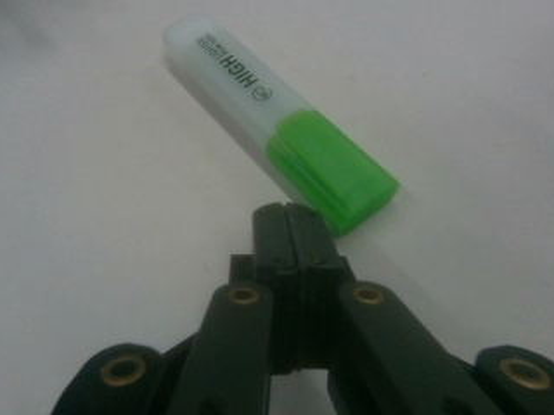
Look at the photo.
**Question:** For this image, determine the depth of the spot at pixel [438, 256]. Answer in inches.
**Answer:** 4.7 in

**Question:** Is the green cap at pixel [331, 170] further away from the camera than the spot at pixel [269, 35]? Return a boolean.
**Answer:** False

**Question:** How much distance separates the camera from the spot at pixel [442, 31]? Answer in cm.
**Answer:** 16.2 cm

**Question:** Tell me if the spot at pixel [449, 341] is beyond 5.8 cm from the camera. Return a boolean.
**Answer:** True

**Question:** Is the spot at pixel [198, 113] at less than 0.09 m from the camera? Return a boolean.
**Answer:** False

